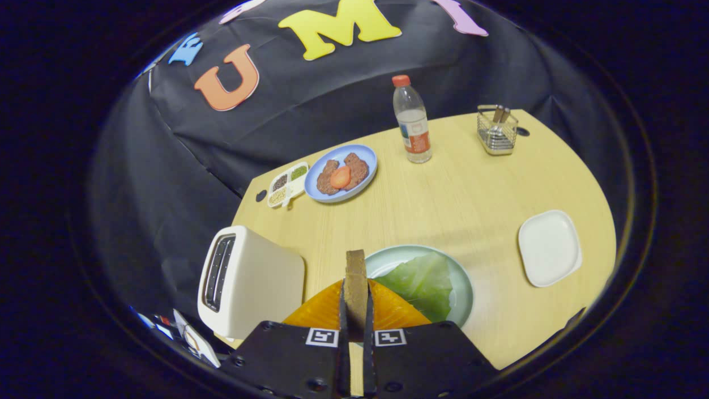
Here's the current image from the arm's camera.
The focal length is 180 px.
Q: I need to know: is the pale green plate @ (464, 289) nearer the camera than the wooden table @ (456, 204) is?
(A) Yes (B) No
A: (A) Yes
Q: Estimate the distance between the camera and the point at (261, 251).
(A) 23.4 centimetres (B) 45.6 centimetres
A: (A) 23.4 centimetres
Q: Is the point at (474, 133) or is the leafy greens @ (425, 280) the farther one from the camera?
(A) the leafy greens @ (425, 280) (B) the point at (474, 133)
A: (B) the point at (474, 133)
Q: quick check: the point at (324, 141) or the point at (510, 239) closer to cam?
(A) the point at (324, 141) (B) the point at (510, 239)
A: (B) the point at (510, 239)
